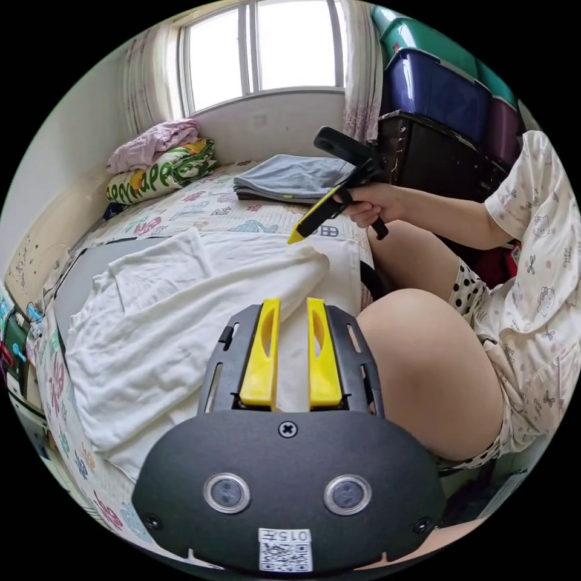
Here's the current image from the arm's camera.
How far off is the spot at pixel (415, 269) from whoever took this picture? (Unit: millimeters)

Approximately 502 mm.

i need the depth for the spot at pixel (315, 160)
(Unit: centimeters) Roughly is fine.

Approximately 81 cm.

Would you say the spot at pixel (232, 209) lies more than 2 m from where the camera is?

No.

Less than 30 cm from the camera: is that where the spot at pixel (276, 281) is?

No.

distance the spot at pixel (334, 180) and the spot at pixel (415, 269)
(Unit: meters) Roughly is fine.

Approximately 0.58 m.

